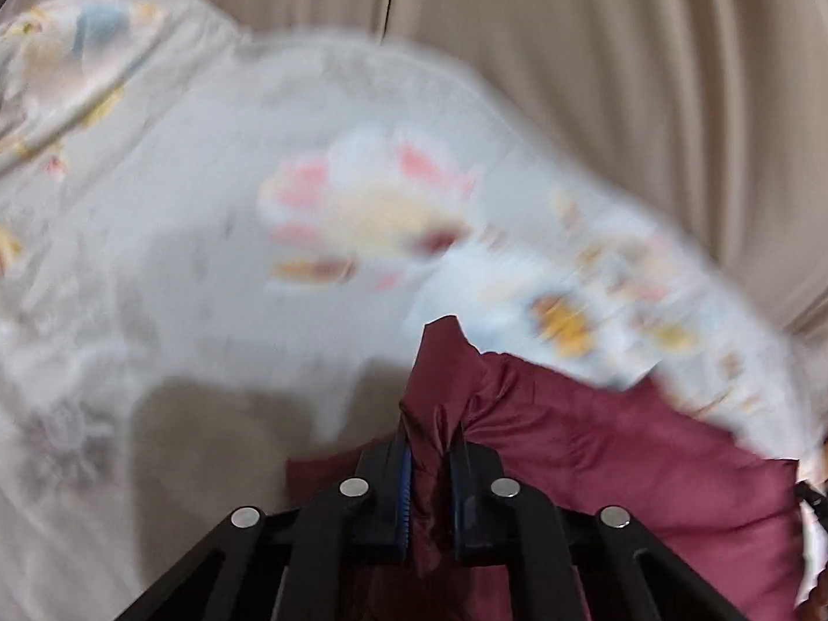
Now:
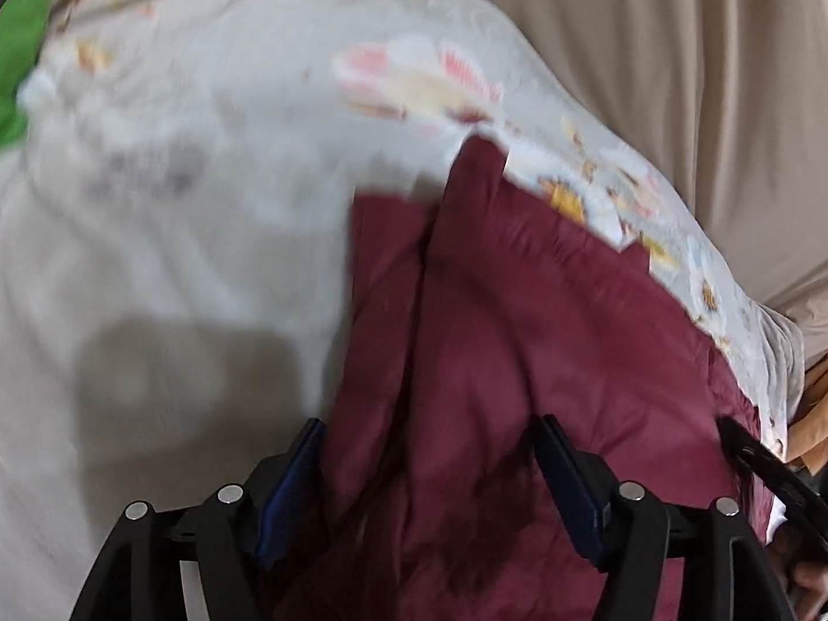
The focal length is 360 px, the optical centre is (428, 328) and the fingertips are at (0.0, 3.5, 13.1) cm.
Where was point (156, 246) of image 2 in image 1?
[101, 561]
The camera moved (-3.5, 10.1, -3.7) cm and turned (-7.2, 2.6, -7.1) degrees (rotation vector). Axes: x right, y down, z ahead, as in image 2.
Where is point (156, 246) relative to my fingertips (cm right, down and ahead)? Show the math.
Same point in image 1: (101, 561)
Lens distortion: too large to triangulate
Depth by eye: about 11.8 cm
Right of the camera: about -11.7 cm
Down from the camera: about -3.5 cm
Offset = (right, down, depth) - fingertips = (-11.7, -3.5, 11.8) - (0.0, 3.5, 13.1) = (-11.7, -7.0, -1.3) cm
Would closing now pinch that exact spot? no
